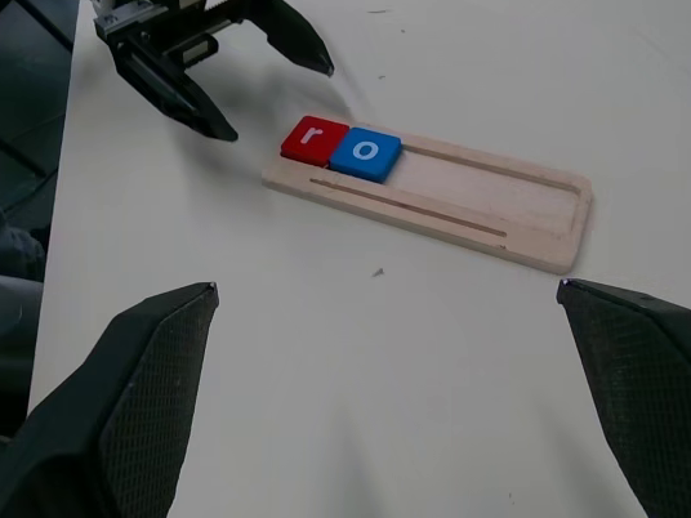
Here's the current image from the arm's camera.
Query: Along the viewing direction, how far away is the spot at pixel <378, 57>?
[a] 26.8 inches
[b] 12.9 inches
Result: [b]
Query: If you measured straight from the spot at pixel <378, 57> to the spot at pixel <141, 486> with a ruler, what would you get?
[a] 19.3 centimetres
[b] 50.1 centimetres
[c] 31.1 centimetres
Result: [c]
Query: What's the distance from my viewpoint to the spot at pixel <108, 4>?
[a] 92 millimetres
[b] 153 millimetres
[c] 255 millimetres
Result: [c]
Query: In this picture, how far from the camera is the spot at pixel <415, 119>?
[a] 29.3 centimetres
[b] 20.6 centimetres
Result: [a]
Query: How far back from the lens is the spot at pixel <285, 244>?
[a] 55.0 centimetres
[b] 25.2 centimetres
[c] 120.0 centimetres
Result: [b]
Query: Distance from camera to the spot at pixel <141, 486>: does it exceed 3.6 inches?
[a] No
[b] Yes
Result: [a]
